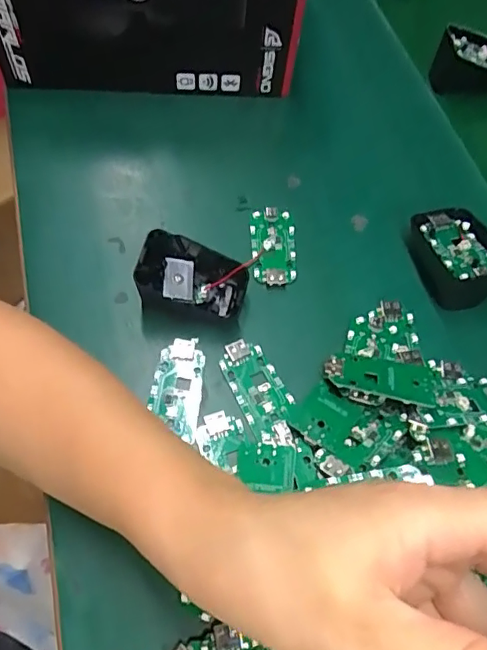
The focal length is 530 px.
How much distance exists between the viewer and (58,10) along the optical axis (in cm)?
36.8

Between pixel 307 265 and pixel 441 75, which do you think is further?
pixel 441 75

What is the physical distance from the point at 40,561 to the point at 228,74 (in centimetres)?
43.5

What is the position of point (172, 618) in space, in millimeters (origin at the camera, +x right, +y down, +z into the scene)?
(-36, 148, 267)

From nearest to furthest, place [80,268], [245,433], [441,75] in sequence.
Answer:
[245,433] → [80,268] → [441,75]

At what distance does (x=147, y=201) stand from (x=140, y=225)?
0.076 feet

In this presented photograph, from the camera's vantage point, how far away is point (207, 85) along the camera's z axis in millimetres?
436

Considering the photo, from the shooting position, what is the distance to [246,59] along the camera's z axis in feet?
1.364

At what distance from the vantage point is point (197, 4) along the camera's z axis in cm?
37.0

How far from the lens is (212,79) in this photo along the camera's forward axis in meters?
0.430

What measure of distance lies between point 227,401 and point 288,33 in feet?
0.923

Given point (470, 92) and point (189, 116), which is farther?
point (470, 92)

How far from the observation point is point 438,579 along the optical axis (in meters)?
0.185

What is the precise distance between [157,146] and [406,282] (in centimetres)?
21.8

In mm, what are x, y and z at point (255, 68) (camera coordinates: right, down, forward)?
(9, -206, 423)

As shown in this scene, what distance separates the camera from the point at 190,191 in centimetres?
39.7

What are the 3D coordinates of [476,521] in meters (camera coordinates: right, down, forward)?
(0.067, 0.057, 0.159)

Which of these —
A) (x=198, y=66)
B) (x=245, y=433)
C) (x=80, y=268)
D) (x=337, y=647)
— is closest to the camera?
(x=337, y=647)

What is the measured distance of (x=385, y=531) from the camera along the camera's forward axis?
159mm

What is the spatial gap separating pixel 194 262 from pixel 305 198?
0.358 feet

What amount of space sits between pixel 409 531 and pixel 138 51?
1.299 ft

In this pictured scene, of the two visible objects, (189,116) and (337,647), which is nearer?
(337,647)

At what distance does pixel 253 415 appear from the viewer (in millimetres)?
320
